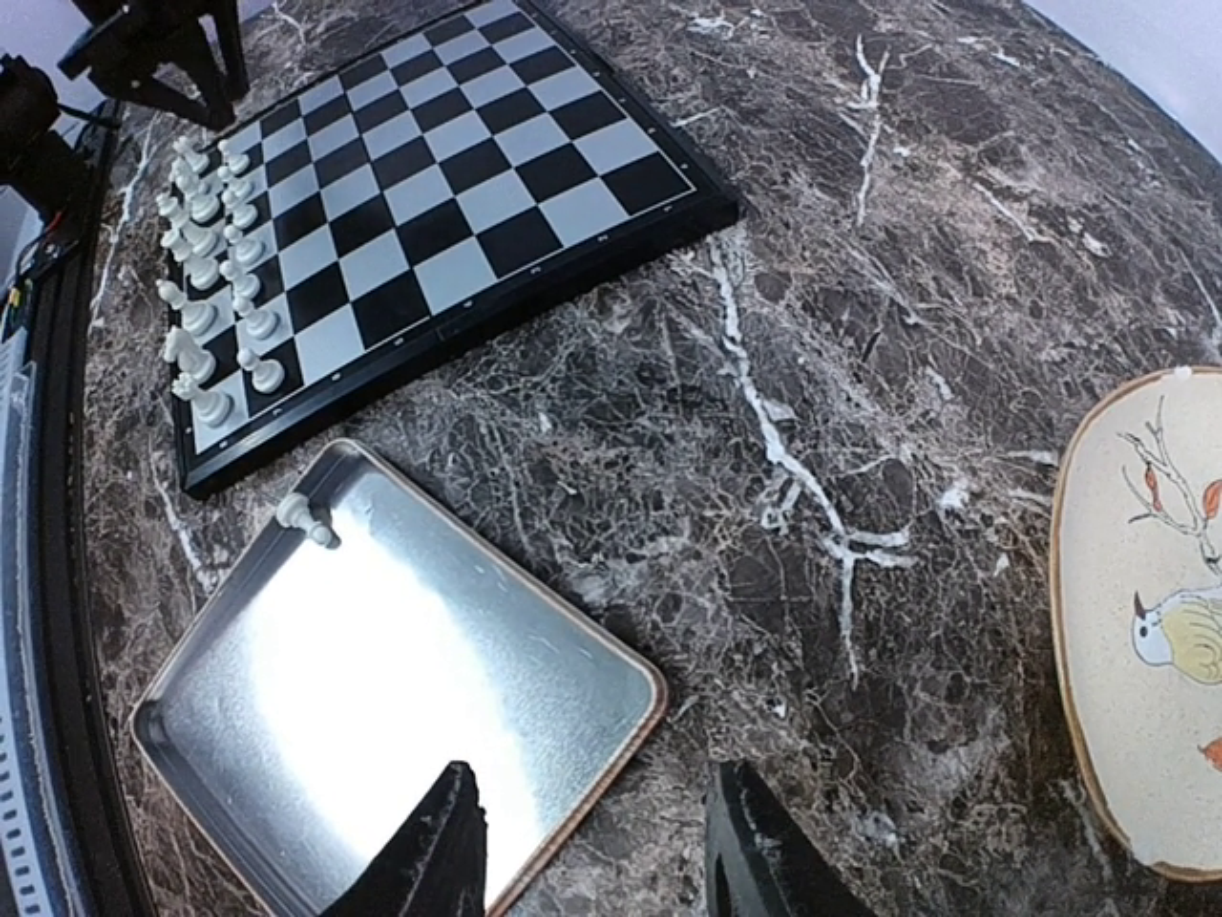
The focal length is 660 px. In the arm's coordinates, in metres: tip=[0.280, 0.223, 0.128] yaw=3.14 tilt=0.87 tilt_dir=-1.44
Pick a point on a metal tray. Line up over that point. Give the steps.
Metal tray: at (354, 667)
Spot straight below the gripper: (653, 760)
Offset right in the picture ≈ -0.112 m
Offset up in the picture ≈ 0.031 m
Picture right, in the arm's axes = (cos(yaw), sin(yaw)) = (cos(3.14), sin(3.14)) = (-1.000, 0.002)
Picture up, in the arm's axes = (-sin(yaw), cos(yaw)) = (-0.002, -1.000)
Move = offset right × picture right + offset up × picture up = -0.112 × (-1.000, 0.002) + 0.031 × (-0.002, -1.000) = (0.112, -0.031) m
Goal = tip + move = (0.280, 0.223) + (0.112, -0.031) = (0.392, 0.192) m
Length of the move = √(0.112² + (-0.031)²) = 0.116 m
Already lined up (within 0.02 m)? 0.116 ≥ 0.02, so no
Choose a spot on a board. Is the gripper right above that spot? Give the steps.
Board: at (468, 176)
Spot straight below the gripper: (653, 760)
Offset right in the picture ≈ -0.078 m
Offset up in the picture ≈ 0.258 m
Picture right, in the arm's axes = (cos(yaw), sin(yaw)) = (cos(3.14), sin(3.14)) = (-1.000, 0.002)
Picture up, in the arm's axes = (-sin(yaw), cos(yaw)) = (-0.002, -1.000)
Move = offset right × picture right + offset up × picture up = -0.078 × (-1.000, 0.002) + 0.258 × (-0.002, -1.000) = (0.077, -0.258) m
Goal = tip + move = (0.280, 0.223) + (0.077, -0.258) = (0.357, -0.035) m
Length of the move = √(0.077² + (-0.258)²) = 0.269 m
Lined up (within 0.02 m)? 0.269 ≥ 0.02, so no
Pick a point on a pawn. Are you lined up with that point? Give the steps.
Pawn: at (264, 371)
Spot straight below the gripper: (653, 760)
Offset right in the picture ≈ -0.165 m
Offset up in the picture ≈ 0.155 m
Picture right, in the arm's axes = (cos(yaw), sin(yaw)) = (cos(3.14), sin(3.14)) = (-1.000, 0.002)
Picture up, in the arm's axes = (-sin(yaw), cos(yaw)) = (-0.002, -1.000)
Move = offset right × picture right + offset up × picture up = -0.165 × (-1.000, 0.002) + 0.155 × (-0.002, -1.000) = (0.165, -0.155) m
Goal = tip + move = (0.280, 0.223) + (0.165, -0.155) = (0.445, 0.068) m
Length of the move = √(0.165² + (-0.155)²) = 0.226 m
Lined up (within 0.02 m)? 0.226 ≥ 0.02, so no
